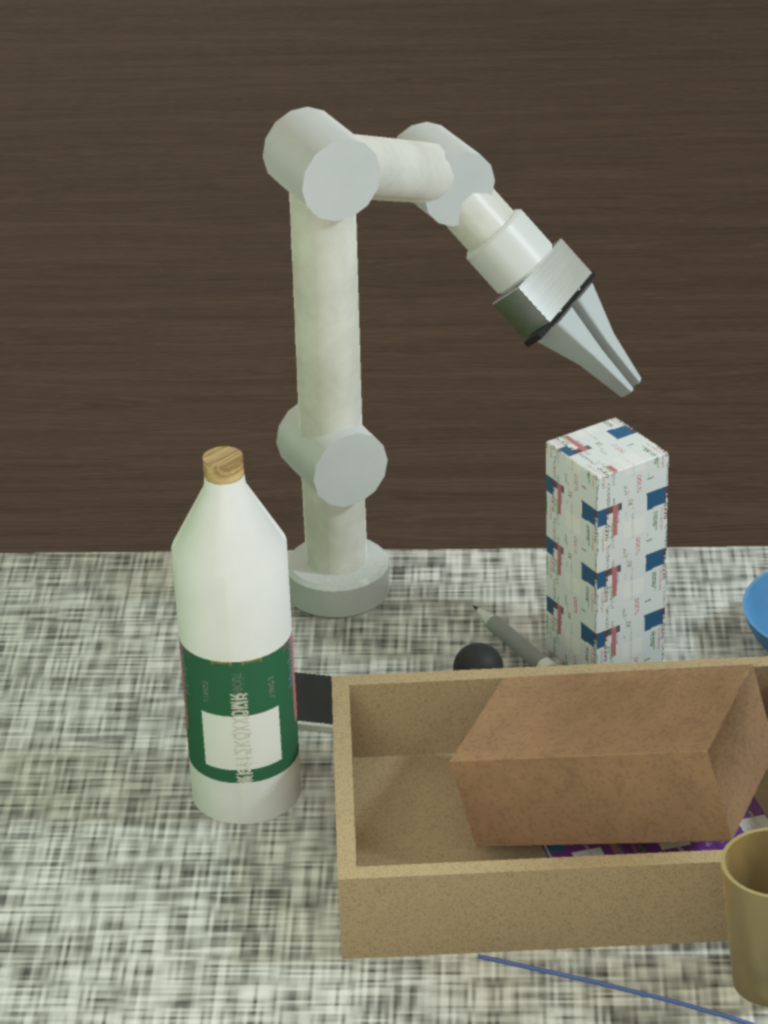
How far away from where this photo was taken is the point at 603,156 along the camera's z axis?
4871mm

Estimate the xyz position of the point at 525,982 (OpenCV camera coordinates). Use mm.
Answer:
(103, 343, 2029)

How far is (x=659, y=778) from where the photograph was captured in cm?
205.5

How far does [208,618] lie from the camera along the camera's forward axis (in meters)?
2.104

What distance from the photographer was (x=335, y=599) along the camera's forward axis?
243.4 cm

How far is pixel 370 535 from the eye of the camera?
381.8 cm

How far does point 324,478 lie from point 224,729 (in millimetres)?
302

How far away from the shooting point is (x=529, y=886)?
202.8cm

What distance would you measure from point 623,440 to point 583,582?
4.85 inches

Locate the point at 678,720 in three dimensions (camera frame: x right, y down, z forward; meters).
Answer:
(0.220, 0.156, 2.078)

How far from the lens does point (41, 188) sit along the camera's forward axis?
483.3 cm

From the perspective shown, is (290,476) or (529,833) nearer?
(529,833)

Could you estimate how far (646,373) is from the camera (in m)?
4.189

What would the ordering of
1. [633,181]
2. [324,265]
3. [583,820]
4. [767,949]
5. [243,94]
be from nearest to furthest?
[767,949]
[583,820]
[324,265]
[633,181]
[243,94]

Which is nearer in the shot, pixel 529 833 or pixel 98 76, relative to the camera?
pixel 529 833

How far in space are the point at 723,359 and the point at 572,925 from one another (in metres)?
2.267

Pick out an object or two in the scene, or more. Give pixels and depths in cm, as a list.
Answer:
- box [614, 757]: 206.1 cm
- marker [514, 639]: 238.7 cm

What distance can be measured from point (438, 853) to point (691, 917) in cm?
21.6
